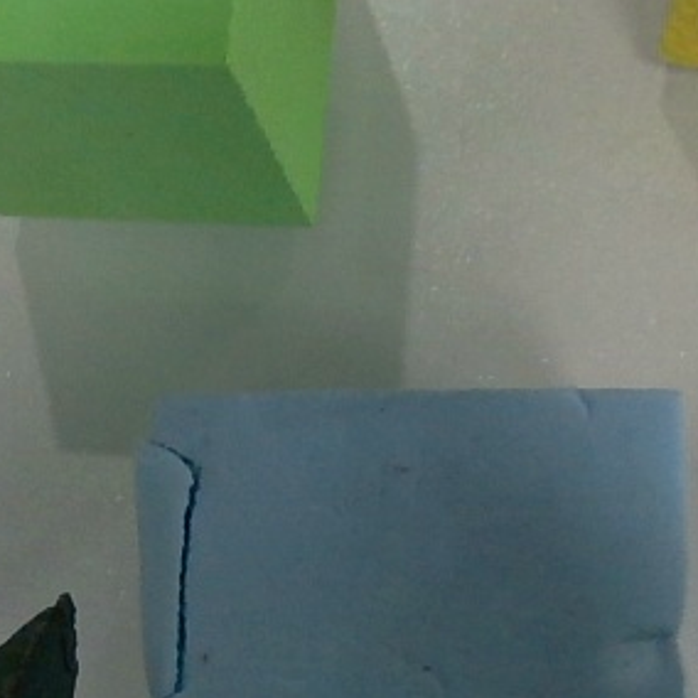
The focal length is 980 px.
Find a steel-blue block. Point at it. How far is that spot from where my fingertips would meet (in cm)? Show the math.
Where the fingertips would meet: pixel (440, 619), depth ≈ 10.0 cm
Steel-blue block: pixel (423, 669), depth ≈ 10.4 cm
Forward = object depth − fingertip depth = 10.4 − 10.0 = 0.4 cm
Right of the fingertips ≈ -0.1 cm
Down from the fingertips ≈ 0.6 cm
Straight-line distance = √(forward² + right² + down²) = √(0.4² + (-0.1)² + 0.6²) = 0.7 cm
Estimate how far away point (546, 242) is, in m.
0.181
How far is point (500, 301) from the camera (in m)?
0.180
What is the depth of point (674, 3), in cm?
15.9
